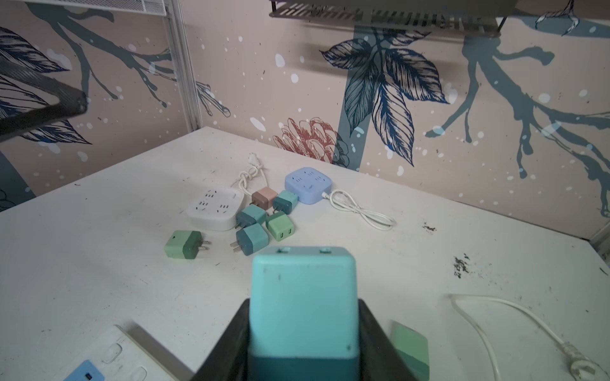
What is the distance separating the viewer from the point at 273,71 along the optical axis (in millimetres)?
637

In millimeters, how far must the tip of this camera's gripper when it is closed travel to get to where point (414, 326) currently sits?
301

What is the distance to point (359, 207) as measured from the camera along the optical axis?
48.6cm

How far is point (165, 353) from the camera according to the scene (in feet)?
0.852

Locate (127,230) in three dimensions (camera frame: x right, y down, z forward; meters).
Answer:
(-0.328, 0.077, 0.397)

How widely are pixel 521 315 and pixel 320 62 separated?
2.075ft

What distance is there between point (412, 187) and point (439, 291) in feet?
1.059

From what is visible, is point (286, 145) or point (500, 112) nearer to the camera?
point (500, 112)

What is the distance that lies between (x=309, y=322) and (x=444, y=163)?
620mm

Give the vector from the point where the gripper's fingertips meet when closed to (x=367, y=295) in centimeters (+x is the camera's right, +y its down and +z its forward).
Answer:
(10.2, 11.0, 24.5)

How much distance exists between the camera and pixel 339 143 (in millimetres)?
655

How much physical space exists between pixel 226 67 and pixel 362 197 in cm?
57.3

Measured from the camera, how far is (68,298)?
0.299 metres

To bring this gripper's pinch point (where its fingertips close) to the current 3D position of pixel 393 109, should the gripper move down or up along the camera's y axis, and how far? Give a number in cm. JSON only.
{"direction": "up", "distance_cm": 24.0}

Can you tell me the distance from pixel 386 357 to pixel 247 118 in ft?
2.510

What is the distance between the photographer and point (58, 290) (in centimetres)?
30.6

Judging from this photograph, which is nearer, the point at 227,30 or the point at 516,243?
the point at 516,243

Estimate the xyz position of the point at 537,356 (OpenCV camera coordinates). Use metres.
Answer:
(0.317, 0.216, 0.290)

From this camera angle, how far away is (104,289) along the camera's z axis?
312 mm

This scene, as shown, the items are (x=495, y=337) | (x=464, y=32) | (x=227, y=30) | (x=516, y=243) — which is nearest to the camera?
(x=495, y=337)

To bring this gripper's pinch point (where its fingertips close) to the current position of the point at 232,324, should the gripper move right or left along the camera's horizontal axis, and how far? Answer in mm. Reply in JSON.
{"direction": "left", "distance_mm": 25}

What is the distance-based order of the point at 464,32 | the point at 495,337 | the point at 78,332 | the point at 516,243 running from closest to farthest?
the point at 78,332
the point at 495,337
the point at 464,32
the point at 516,243

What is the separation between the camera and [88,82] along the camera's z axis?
20.91 inches

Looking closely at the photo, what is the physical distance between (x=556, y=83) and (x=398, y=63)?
298mm

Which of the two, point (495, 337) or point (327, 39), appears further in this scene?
point (327, 39)

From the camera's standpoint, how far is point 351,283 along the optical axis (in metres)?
0.077

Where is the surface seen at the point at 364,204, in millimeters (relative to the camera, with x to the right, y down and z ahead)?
(145, 39, 518)
